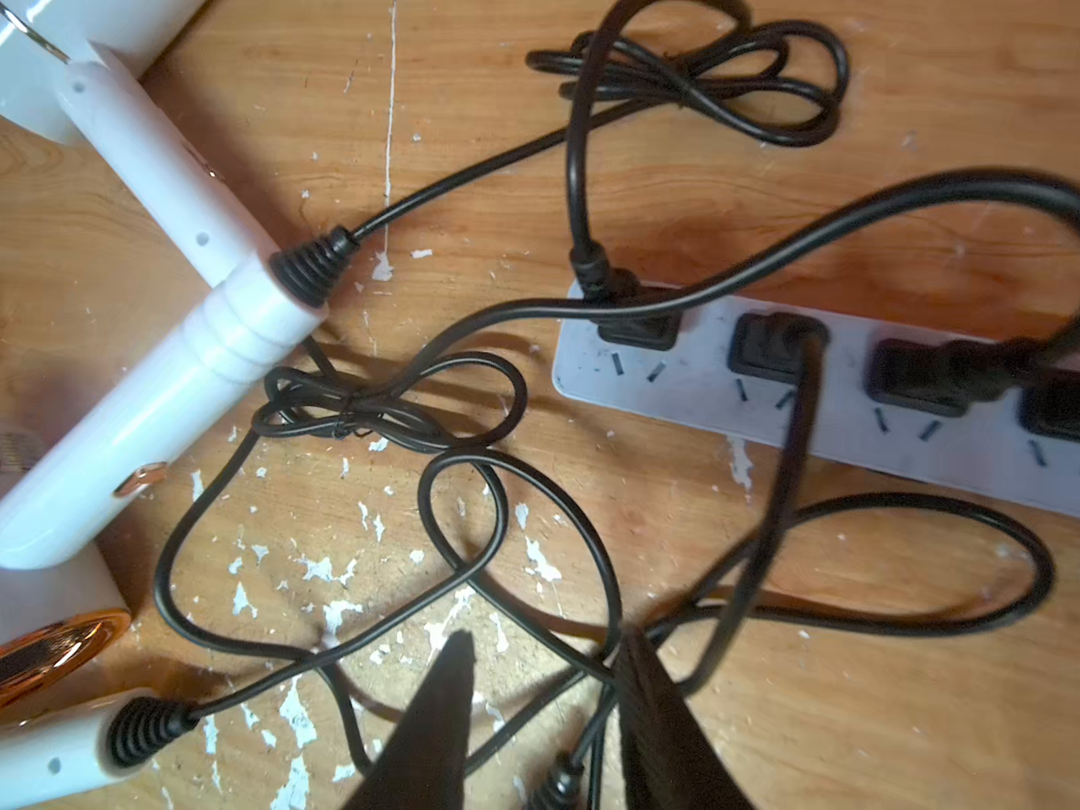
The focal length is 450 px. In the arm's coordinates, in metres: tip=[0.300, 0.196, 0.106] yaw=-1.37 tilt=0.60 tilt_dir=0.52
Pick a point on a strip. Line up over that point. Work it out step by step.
Strip: pixel (699, 392)
Where the gripper would land: (593, 558)
Gap right in the picture ≈ 0.038 m
Gap up in the picture ≈ 0.058 m
Picture right, in the arm's axes = (cos(yaw), sin(yaw)) = (cos(-1.37), sin(-1.37)) = (0.199, -0.980)
Picture up, in the arm's axes = (-sin(yaw), cos(yaw)) = (0.980, 0.199)
Move = gap right * picture right + gap up * picture up = 0.038 * (0.199, -0.980) + 0.058 * (0.980, 0.199) = (0.064, -0.026) m
Target = tip + move = (0.300, 0.196) + (0.064, -0.026) = (0.364, 0.170) m
Length of the move = sqrt(0.064^2 + (-0.026)^2) = 0.069 m
Lined up already (within 0.02 m)? 0.069 >= 0.02, so no
